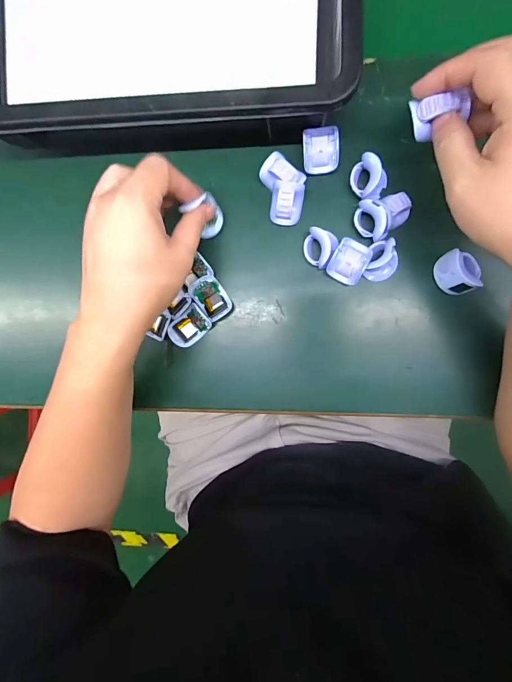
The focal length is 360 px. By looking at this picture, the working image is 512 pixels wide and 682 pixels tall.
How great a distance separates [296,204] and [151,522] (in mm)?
1215

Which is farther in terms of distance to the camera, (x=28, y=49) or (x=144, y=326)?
(x=28, y=49)

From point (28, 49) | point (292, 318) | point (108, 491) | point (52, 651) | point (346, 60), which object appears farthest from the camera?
point (292, 318)

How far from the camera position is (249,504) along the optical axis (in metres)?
0.454

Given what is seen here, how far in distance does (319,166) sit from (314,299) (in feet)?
1.352

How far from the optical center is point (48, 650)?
0.746 feet

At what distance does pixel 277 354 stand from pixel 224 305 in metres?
0.451

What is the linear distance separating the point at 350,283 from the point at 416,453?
291 mm

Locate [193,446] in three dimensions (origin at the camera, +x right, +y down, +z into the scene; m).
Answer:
(-0.095, 0.162, 0.542)

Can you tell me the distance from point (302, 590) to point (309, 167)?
45.4 centimetres

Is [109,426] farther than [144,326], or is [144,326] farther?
[109,426]

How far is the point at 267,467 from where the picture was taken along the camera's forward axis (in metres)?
0.469

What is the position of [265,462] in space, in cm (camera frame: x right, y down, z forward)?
(1.2, 16.1, 47.1)

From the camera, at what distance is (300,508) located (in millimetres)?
446

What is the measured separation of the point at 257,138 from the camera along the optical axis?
1.068 ft

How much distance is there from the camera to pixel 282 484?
460mm

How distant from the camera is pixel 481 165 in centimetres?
21.8

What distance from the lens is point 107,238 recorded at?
0.246m

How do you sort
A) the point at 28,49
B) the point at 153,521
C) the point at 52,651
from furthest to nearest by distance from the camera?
the point at 153,521
the point at 28,49
the point at 52,651

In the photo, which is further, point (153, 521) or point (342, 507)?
point (153, 521)

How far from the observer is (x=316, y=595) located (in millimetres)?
402

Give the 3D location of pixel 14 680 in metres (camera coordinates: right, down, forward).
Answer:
(-0.140, 0.196, 0.205)
